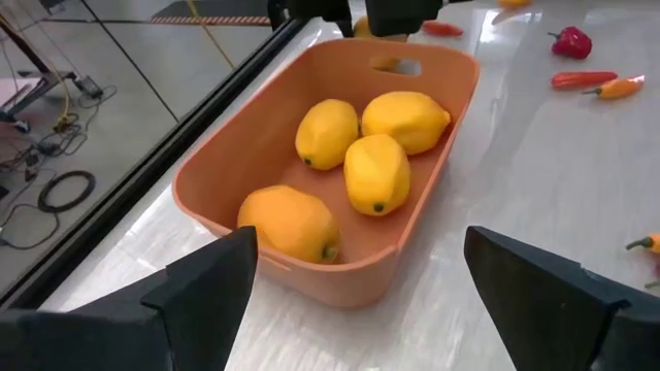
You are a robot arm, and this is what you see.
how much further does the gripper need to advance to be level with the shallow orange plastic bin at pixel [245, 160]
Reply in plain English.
In the pointing direction, the distance still to close between the jaws and the shallow orange plastic bin is 5.9 inches.
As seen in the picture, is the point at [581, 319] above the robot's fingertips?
No.
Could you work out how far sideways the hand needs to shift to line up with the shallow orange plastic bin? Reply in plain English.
The arm's lateral step to align the jaws with the shallow orange plastic bin is 3.0 inches left.
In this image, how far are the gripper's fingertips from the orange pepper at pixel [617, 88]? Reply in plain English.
Measured at the fingertips, my distance to the orange pepper at pixel [617, 88] is 12.7 inches.
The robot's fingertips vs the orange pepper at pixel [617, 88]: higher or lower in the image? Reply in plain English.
In the image, the robot's fingertips appear lower than the orange pepper at pixel [617, 88].
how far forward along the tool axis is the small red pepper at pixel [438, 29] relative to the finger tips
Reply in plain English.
Along the tool axis, the small red pepper at pixel [438, 29] sits beyond the tool tip by 14.7 inches.
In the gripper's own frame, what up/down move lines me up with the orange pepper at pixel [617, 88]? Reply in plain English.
The up/down move of the end effector in its own frame that lines it up with the orange pepper at pixel [617, 88] is 1.5 inches up.
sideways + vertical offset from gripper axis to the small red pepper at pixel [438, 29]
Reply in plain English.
In the wrist camera view, aligning the jaws with the small red pepper at pixel [438, 29] takes a move of 4.9 inches right and 4.0 inches up.
